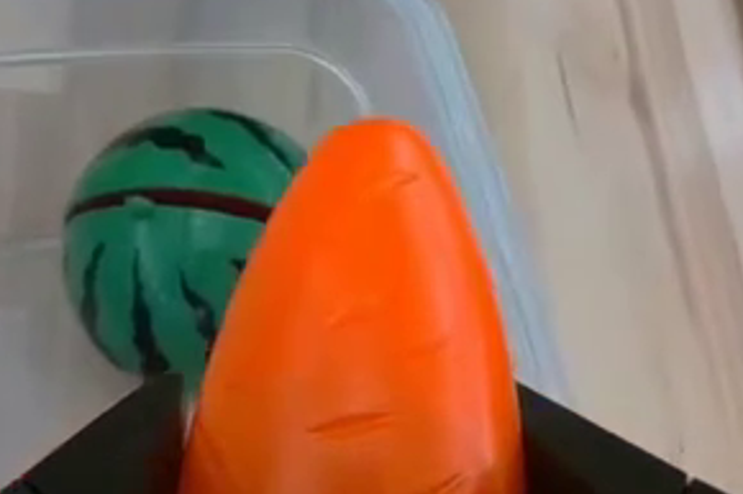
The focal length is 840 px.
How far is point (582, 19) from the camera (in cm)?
28.6
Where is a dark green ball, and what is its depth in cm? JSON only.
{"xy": [178, 193], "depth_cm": 15.9}
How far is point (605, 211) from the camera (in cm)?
25.8
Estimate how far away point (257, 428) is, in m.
0.08
